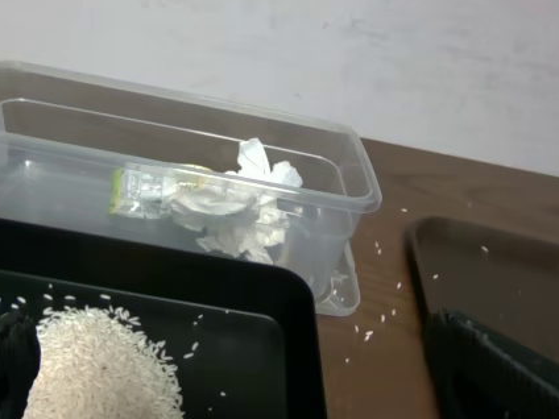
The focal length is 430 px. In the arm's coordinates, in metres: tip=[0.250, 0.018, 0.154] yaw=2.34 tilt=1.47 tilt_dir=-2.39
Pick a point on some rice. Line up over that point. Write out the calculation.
Rice: pixel (107, 374)
Where the gripper would land: below the image
Error right in the image ~ -0.042 m
Error up in the image ~ 0.090 m
Image right, in the arm's axes = (cos(yaw), sin(yaw)) = (cos(2.34), sin(2.34)) = (-0.696, 0.718)
Image up, in the arm's axes = (-sin(yaw), cos(yaw)) = (-0.718, -0.696)
Move = error right * image right + error up * image up = -0.042 * (-0.696, 0.718) + 0.090 * (-0.718, -0.696) = (-0.035, -0.093) m
New position = tip + move = (0.250, 0.018) + (-0.035, -0.093) = (0.215, -0.075) m
Length of the move = sqrt((-0.035)**2 + (-0.093)**2) = 0.099 m
Lined up already (within 0.02 m)? 0.099 >= 0.02, so no
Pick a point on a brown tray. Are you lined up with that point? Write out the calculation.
Brown tray: pixel (558, 295)
Where the gripper would land: below the image
Error right in the image ~ 0.327 m
Error up in the image ~ 0.205 m
Image right, in the arm's axes = (cos(yaw), sin(yaw)) = (cos(2.34), sin(2.34)) = (-0.696, 0.718)
Image up, in the arm's axes = (-sin(yaw), cos(yaw)) = (-0.718, -0.696)
Move = error right * image right + error up * image up = 0.327 * (-0.696, 0.718) + 0.205 * (-0.718, -0.696) = (-0.375, 0.092) m
New position = tip + move = (0.250, 0.018) + (-0.375, 0.092) = (-0.125, 0.110) m
Length of the move = sqrt((-0.375)**2 + 0.092**2) = 0.386 m
Lined up (within 0.02 m)? 0.386 >= 0.02, so no
